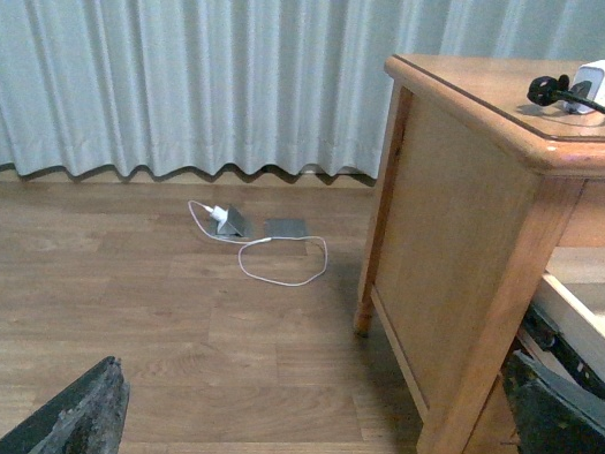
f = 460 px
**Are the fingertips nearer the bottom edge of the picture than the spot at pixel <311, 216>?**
yes

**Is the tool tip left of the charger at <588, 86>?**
yes

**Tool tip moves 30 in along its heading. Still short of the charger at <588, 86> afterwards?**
no

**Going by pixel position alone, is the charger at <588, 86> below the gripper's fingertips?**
no

